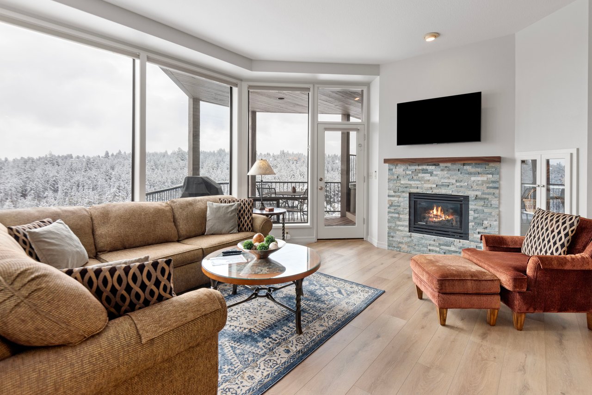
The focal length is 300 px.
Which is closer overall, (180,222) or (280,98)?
(180,222)

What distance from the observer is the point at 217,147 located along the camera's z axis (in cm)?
469

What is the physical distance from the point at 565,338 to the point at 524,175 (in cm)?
212

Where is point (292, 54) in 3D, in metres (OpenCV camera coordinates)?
(-0.05, -2.12, 4.41)

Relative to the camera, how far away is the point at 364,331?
2.31m

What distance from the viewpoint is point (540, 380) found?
5.79 feet

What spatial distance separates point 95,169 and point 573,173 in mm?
5106

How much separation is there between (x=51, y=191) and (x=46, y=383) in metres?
2.87

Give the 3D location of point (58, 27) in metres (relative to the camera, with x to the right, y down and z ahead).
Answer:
(-2.40, -1.72, 3.02)

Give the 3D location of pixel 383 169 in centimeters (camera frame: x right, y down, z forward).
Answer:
(142, -46, 486)

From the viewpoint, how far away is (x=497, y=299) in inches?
92.1

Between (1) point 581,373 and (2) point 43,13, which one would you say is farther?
(2) point 43,13

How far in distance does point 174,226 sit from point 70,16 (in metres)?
2.33

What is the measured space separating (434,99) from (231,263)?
12.0ft

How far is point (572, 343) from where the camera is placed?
214 centimetres

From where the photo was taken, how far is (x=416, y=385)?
5.67 feet

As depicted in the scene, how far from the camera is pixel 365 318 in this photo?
2.52m

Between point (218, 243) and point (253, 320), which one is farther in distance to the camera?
point (218, 243)

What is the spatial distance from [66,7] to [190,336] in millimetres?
3270

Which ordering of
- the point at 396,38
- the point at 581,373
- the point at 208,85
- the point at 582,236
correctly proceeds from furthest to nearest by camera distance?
the point at 208,85, the point at 396,38, the point at 582,236, the point at 581,373

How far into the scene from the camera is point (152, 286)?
129 centimetres

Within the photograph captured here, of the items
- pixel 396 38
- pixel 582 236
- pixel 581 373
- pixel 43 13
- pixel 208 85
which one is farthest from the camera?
pixel 208 85

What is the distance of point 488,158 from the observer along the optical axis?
12.6ft
